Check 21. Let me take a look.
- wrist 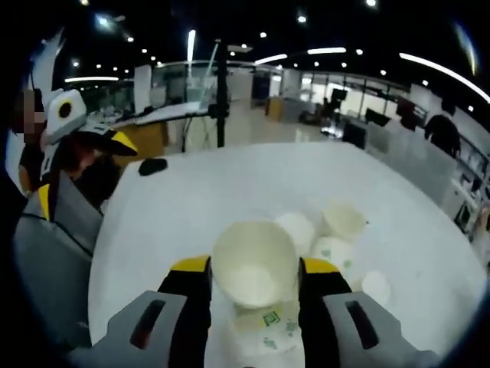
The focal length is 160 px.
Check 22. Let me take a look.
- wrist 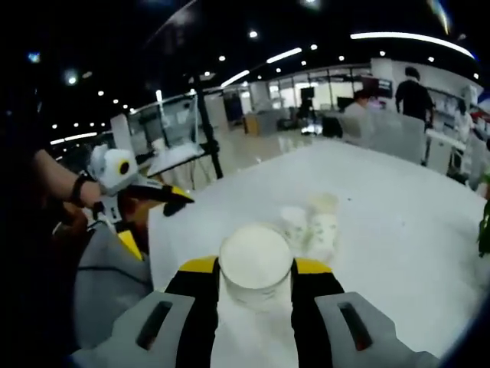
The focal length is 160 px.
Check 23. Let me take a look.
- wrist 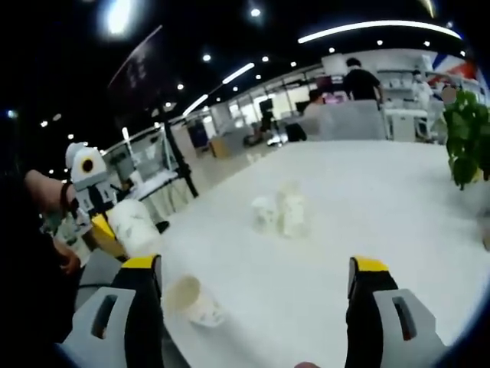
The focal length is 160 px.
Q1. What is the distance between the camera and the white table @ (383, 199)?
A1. 33.8 cm

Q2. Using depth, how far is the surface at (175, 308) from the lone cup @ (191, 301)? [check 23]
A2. 2.9 cm

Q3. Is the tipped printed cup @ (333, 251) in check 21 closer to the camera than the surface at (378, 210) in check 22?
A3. Yes

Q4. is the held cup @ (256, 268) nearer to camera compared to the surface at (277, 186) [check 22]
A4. Yes

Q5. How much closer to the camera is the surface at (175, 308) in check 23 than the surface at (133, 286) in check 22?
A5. 8.9 cm

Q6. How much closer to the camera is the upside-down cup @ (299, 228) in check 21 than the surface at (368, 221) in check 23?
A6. 10.9 cm

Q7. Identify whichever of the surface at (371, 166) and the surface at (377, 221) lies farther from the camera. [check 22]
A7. The surface at (371, 166)

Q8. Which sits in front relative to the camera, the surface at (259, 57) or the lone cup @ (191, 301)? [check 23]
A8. The lone cup @ (191, 301)

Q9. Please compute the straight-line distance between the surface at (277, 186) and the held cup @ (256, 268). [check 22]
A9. 51.3 cm

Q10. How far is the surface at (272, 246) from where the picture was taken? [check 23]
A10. 34.8 cm

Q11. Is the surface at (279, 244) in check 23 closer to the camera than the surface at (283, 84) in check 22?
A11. Yes

